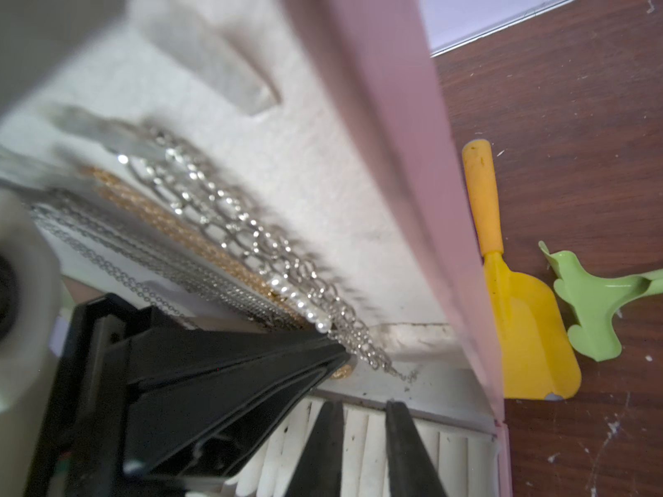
Input: How far into the scene is the surface at 616,423, counting from the camera? A rough figure will do.
Output: 15 centimeters
Input: As seen in the photo, which lies farther from the camera: the surface at 66,481 or the surface at 662,226?
Output: the surface at 662,226
Input: Guess how far the surface at 608,281 is from the lens. A rough figure will do.
Output: 17 centimeters
